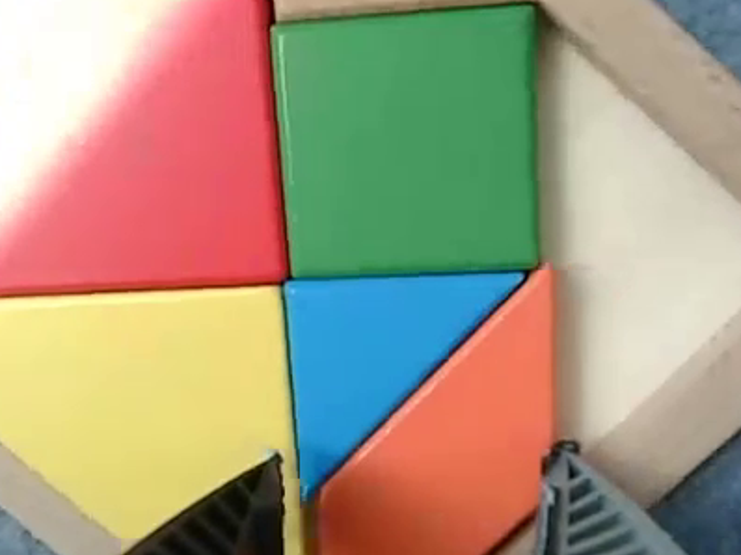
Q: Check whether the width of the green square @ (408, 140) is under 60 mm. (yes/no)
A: yes
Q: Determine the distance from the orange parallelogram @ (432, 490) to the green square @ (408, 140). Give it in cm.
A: I get 5.1 cm.
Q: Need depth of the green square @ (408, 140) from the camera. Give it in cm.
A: Its depth is about 11.7 cm.
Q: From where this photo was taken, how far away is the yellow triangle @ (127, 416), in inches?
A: That's 5.3 in.
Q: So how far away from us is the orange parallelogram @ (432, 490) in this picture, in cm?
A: Looks like 12.7 cm.
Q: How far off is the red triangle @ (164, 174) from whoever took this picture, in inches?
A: It's about 4.8 in away.
